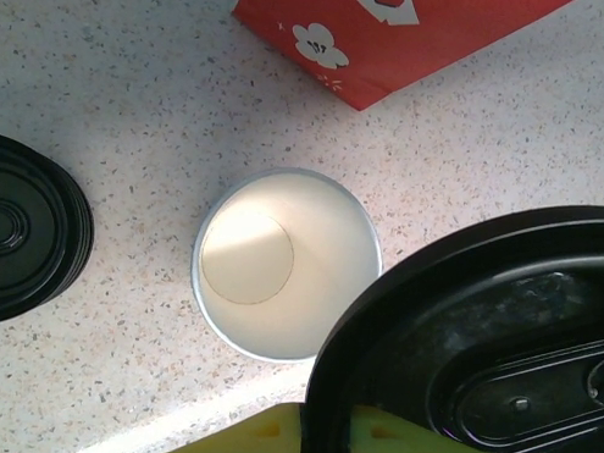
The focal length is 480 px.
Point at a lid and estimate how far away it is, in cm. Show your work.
Location: (9, 214)
Endpoints: (10, 139), (10, 316)
Apparent span = 316 − 139 = 177 px
Physical span ≈ 8.4 cm
Distance = focal length × physical span / apparent span = 480 × 8.4 / 177 = 22.8 cm
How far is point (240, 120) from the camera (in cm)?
31.2
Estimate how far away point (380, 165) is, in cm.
34.6
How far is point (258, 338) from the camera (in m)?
0.233
